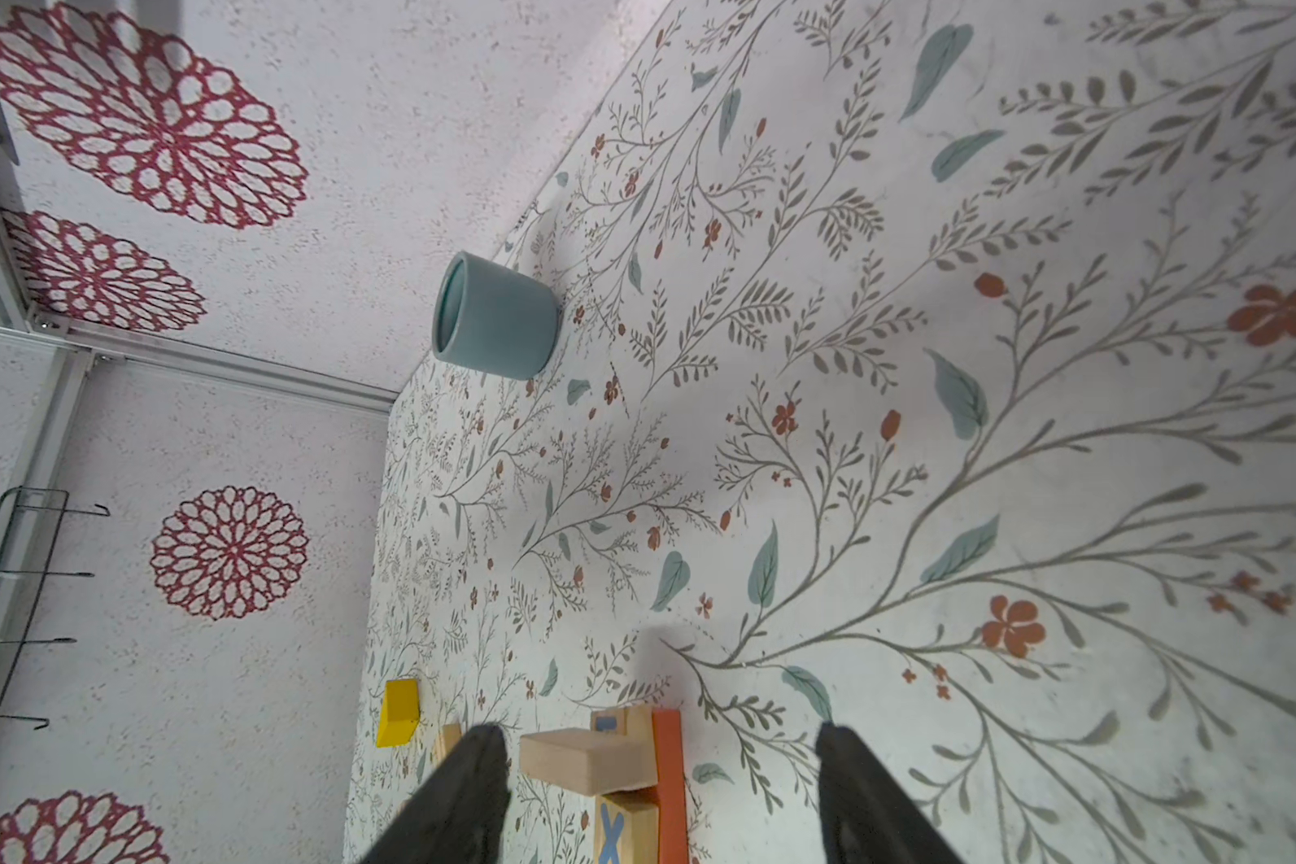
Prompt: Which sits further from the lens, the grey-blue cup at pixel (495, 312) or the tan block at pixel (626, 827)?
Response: The grey-blue cup

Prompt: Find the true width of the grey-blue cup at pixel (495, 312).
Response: 2.8 in

